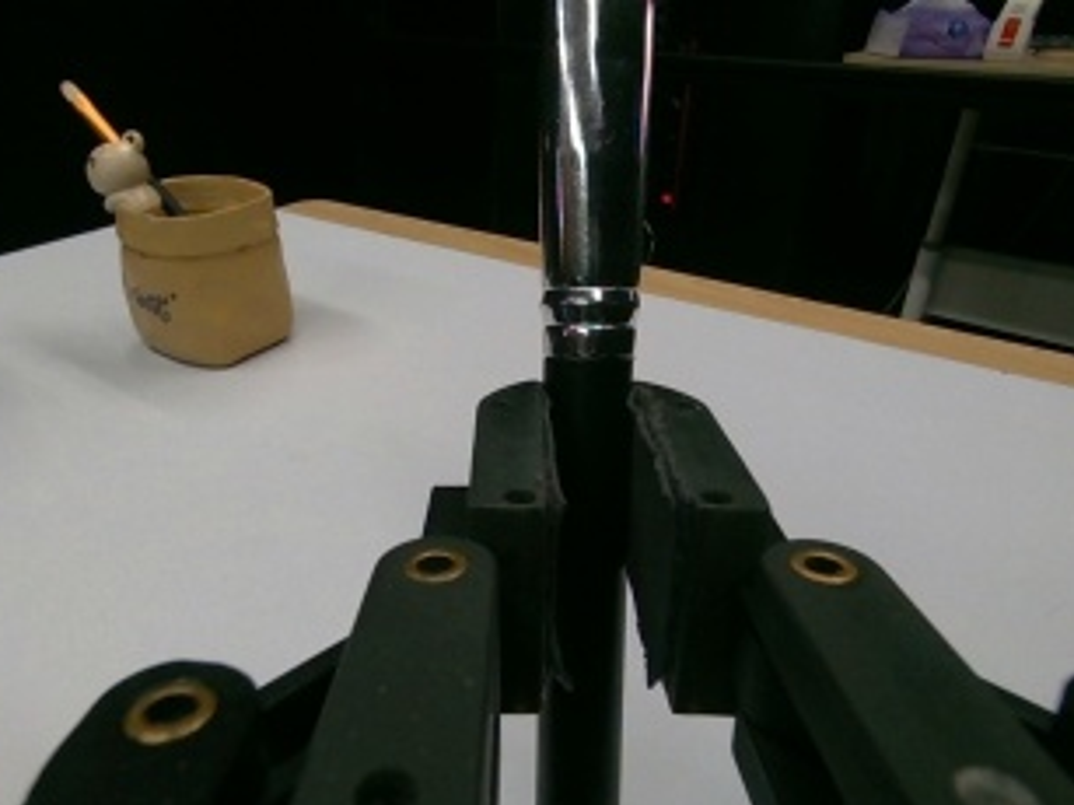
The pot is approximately 0.078 m in width.
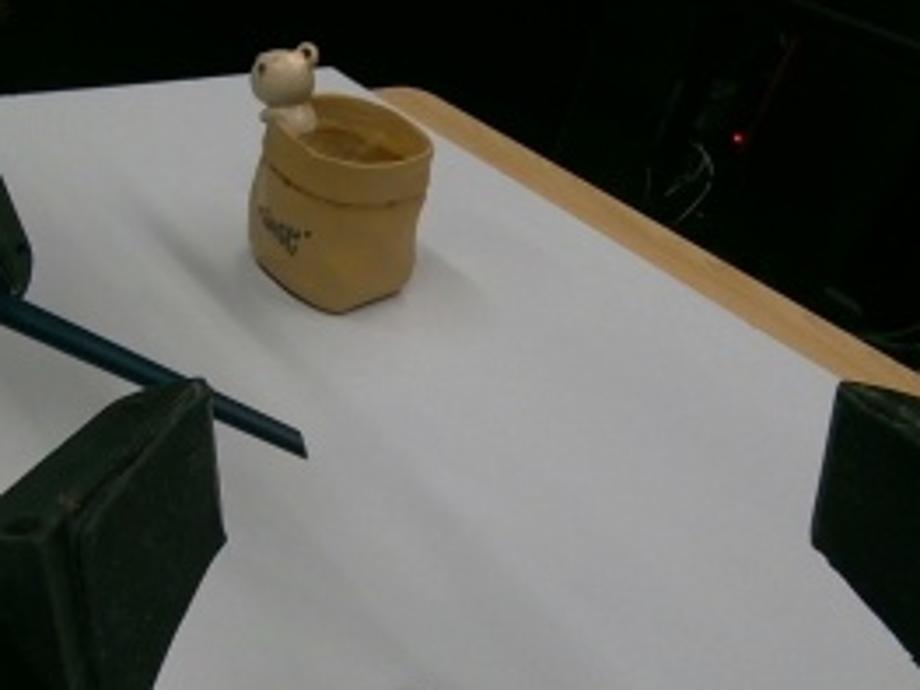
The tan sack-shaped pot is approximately 0.080 m in width.
